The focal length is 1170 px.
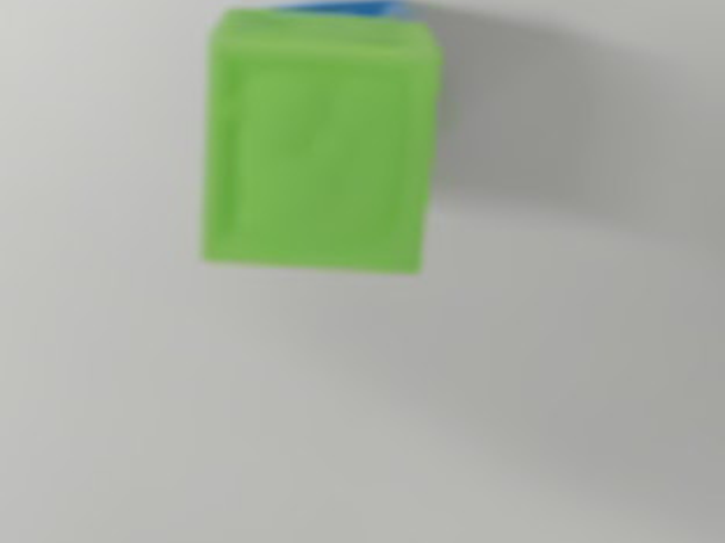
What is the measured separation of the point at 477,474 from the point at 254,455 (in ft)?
0.259

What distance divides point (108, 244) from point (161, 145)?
39mm

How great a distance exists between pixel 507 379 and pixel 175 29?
0.535 feet

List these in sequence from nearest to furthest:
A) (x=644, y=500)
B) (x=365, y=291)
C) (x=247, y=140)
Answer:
(x=247, y=140)
(x=365, y=291)
(x=644, y=500)

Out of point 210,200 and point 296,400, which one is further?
point 296,400

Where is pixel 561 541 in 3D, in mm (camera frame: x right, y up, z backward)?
(71, -97, -430)

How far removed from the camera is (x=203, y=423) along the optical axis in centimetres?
41.1

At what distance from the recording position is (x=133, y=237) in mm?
389

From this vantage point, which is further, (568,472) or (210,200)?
(568,472)

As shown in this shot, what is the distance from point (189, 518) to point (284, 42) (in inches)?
8.50

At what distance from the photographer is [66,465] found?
41.5 centimetres

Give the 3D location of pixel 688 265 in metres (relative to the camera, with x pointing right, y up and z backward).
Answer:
(0.109, 0.002, -0.397)

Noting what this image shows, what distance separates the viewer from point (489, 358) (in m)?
0.406

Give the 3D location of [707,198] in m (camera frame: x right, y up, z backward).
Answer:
(0.113, 0.024, -0.390)

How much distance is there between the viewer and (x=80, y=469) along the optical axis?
16.37 inches

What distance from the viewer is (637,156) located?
0.385m

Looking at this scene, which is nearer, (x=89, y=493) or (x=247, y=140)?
(x=247, y=140)

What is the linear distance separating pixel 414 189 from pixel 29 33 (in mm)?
158

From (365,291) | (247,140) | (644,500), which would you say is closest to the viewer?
(247,140)

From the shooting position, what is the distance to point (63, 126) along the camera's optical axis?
0.376 metres

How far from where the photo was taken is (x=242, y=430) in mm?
413

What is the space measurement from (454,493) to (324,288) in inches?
3.52

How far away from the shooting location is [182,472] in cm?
41.7
